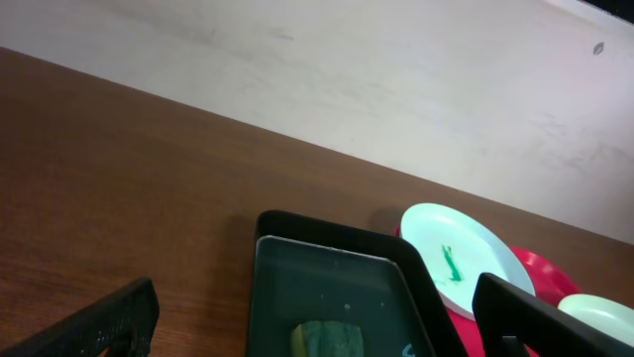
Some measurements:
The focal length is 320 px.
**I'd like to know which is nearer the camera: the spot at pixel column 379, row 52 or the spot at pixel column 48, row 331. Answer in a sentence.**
Between the spot at pixel column 48, row 331 and the spot at pixel column 379, row 52, the nearer to the camera turns out to be the spot at pixel column 48, row 331.

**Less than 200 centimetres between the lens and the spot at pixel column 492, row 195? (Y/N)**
Y

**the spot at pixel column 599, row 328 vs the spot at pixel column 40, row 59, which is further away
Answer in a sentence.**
Comparing how far the spot at pixel column 599, row 328 and the spot at pixel column 40, row 59 are from the camera, the farther is the spot at pixel column 40, row 59.

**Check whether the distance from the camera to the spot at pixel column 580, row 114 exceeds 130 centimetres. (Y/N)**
N

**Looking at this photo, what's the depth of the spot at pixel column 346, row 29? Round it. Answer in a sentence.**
The range from the camera to the spot at pixel column 346, row 29 is 54 centimetres.

